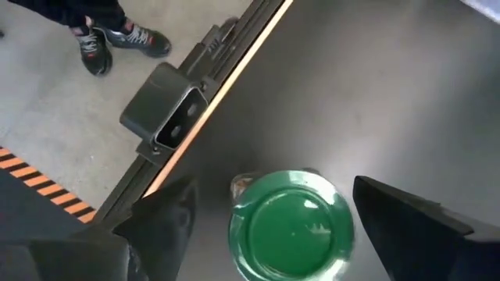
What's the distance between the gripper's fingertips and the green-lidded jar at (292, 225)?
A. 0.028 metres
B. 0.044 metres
A
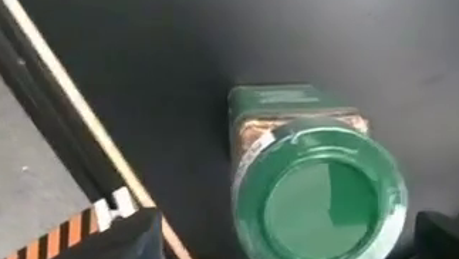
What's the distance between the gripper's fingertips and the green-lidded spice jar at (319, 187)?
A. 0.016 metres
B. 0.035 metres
A
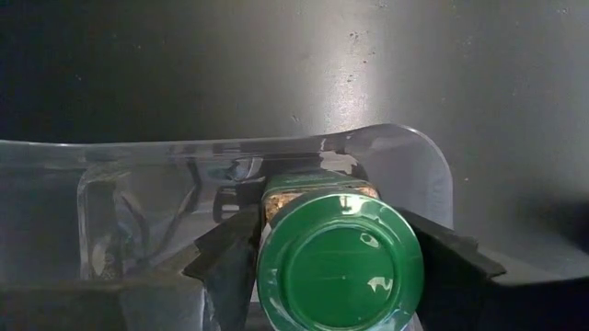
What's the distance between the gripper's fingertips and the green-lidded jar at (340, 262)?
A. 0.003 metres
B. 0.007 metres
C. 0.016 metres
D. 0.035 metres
D
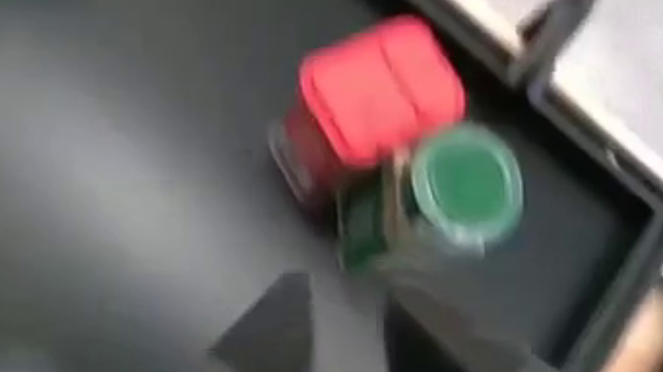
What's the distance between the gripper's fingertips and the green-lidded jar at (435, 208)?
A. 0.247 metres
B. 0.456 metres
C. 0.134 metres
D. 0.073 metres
C
